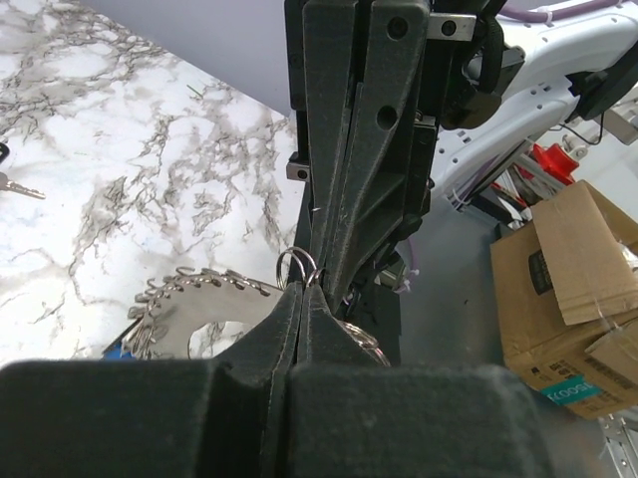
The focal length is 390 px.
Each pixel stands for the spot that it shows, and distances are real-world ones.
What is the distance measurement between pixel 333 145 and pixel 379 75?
3.2cm

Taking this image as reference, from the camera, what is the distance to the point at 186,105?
55.6cm

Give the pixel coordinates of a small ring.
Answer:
(297,267)

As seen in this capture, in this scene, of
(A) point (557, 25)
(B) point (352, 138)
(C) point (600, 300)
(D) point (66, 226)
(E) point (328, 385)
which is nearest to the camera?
(E) point (328, 385)

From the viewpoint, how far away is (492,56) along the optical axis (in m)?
0.255

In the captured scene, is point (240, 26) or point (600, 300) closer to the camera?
point (600, 300)

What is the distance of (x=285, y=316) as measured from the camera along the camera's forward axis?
10.7 cm

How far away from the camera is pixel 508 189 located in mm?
1010

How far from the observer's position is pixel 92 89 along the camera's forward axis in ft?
1.567

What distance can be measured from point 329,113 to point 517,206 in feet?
3.112

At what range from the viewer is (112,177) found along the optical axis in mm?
414

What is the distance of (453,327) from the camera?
0.557 meters

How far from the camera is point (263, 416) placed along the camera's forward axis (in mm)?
51

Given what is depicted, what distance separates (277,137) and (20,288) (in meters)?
0.414

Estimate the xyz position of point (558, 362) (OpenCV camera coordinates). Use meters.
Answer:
(0.306, 0.154, 0.500)

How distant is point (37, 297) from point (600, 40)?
1.708ft

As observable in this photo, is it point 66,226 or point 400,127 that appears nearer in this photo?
point 400,127

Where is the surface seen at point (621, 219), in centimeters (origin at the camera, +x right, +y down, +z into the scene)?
(49.4, -4.0, 63.5)
